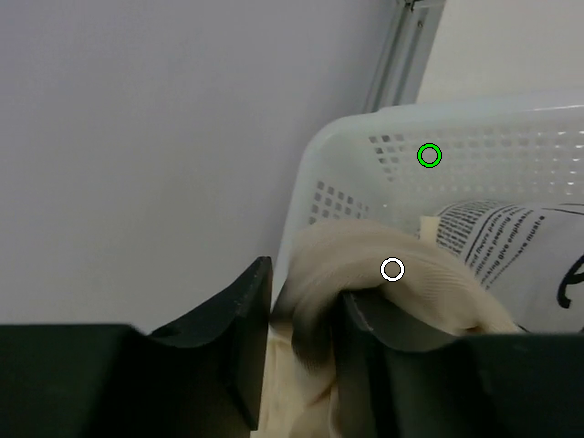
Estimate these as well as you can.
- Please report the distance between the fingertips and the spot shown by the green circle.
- 183 mm
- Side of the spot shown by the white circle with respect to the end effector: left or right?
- Right
